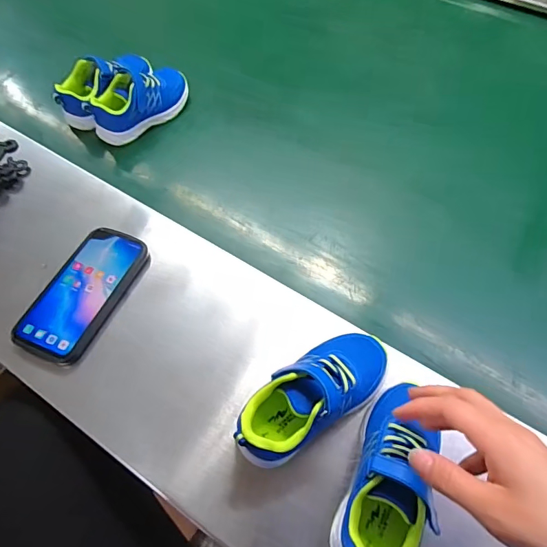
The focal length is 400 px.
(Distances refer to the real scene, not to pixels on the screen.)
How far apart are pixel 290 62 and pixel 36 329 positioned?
0.613 meters

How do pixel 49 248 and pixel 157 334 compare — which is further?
pixel 49 248

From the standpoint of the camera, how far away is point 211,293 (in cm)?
47.4

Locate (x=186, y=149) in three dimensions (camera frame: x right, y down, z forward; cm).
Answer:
(-13.5, -19.3, 63.4)

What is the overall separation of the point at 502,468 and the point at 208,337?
0.306m

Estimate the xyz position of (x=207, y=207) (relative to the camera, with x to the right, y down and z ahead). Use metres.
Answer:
(-0.090, -0.091, 0.557)

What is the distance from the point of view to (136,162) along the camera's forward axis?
629mm

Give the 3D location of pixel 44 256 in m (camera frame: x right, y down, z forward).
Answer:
(-0.276, -0.021, 0.499)

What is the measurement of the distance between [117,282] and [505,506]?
41.3 cm

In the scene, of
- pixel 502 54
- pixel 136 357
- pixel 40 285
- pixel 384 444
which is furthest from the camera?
pixel 502 54

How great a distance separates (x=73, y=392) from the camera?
42.0cm

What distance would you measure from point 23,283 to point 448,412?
0.469m

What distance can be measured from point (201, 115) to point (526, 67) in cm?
58.9

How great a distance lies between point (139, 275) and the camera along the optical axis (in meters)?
0.482

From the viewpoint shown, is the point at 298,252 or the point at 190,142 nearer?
the point at 298,252

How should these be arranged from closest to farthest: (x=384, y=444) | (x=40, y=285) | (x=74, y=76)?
(x=384, y=444) → (x=40, y=285) → (x=74, y=76)

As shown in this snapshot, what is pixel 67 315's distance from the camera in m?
0.448

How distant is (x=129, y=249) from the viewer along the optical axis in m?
0.491

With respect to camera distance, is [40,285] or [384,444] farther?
[40,285]

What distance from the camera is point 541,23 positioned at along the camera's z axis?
79.3 centimetres

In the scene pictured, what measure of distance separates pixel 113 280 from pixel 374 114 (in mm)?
476

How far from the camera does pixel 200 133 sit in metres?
0.654

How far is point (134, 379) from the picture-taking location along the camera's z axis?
423 millimetres
